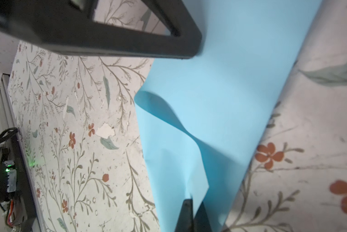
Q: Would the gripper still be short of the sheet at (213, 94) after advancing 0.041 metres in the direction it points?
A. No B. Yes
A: A. No
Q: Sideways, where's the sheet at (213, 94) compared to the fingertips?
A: right: 0.5 inches
